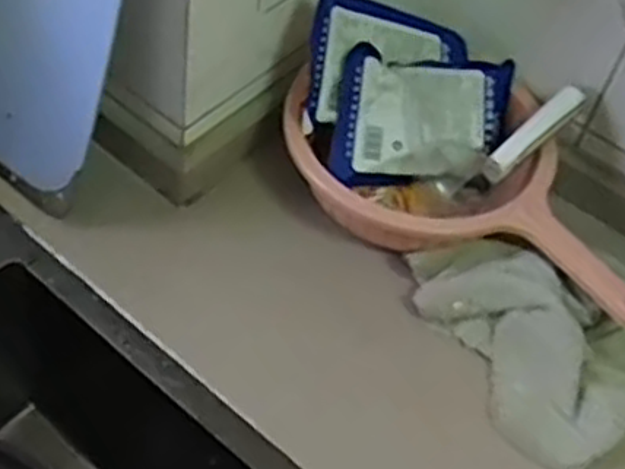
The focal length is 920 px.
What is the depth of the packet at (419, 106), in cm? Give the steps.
Edge pixels: (336, 112), (507, 112)
Actual size ≈ 14.1 cm
Apparent size = 507 - 336 = 171 px
Distance = focal length · actual size / apparent size = 920 · 14.1 / 171 = 75.9 cm
